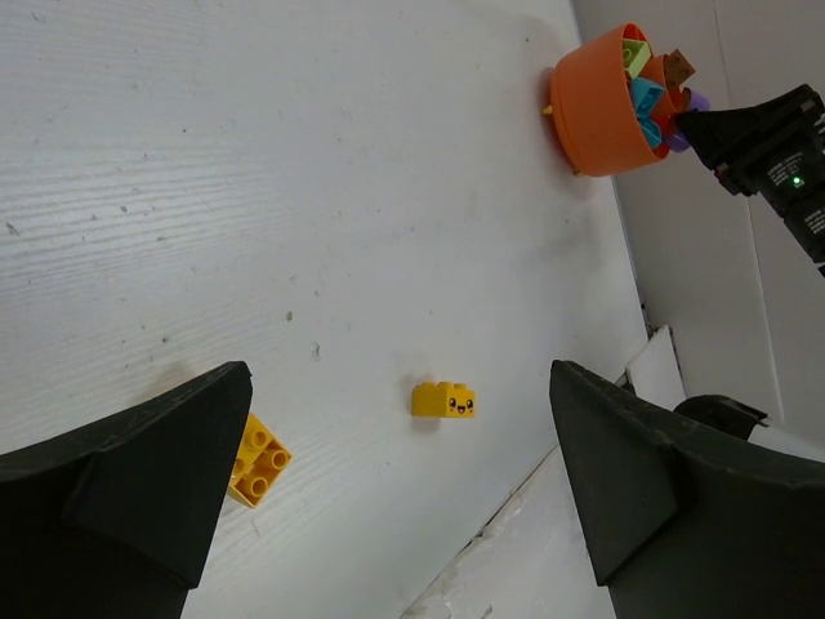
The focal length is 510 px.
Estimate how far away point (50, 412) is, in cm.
20.1
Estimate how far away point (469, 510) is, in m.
0.39
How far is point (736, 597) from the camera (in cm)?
6.8
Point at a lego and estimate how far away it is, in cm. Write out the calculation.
Location: (262, 458)
Edge pixels: (247, 506), (271, 432)
Size in the image = √((271 − 247)² + (506 − 432)²) = 78 px
Physical size ≈ 3.5 cm
Depth = focal length × physical size ÷ size in the image = 510 × 3.5 ÷ 78 = 22.9 cm
